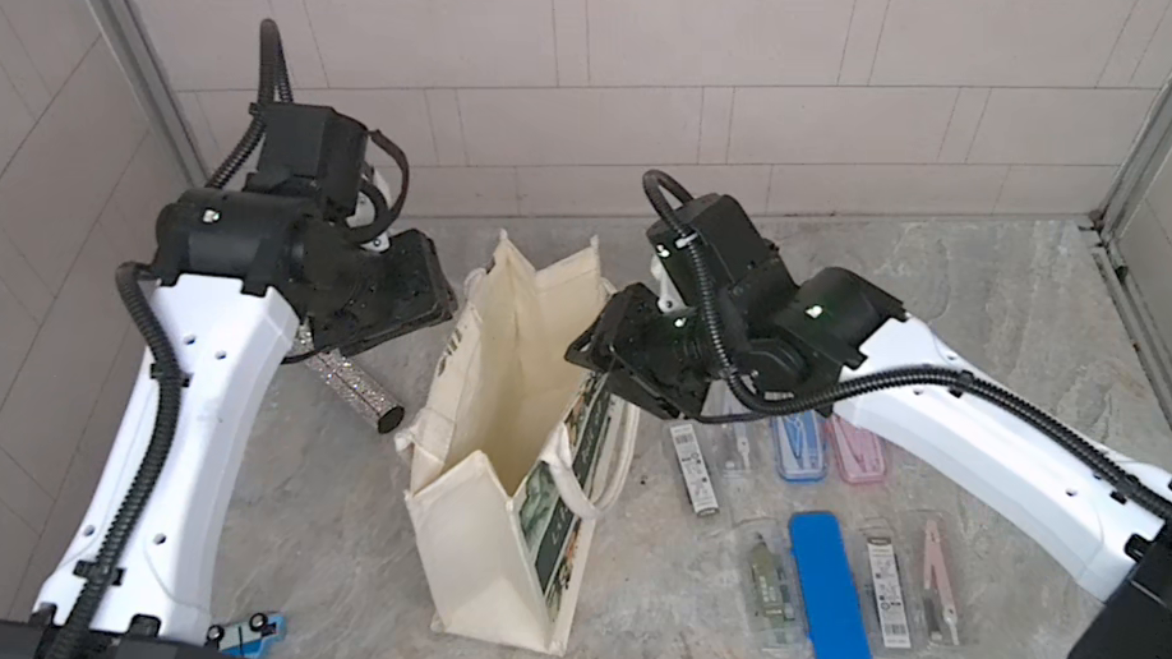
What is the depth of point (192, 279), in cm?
49.5
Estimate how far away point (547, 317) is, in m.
0.879
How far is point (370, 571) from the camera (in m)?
0.906
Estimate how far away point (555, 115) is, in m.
1.125
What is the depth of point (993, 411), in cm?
51.3
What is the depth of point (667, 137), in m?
1.148
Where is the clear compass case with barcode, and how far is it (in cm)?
(889, 561), 90.3 cm
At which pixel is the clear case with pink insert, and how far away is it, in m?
(941, 605), 0.881 m
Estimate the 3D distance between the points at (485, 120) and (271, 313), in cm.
68.3
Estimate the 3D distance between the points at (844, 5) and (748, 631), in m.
0.656
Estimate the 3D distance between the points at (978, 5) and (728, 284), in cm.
61.5
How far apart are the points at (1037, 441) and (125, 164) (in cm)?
96.5
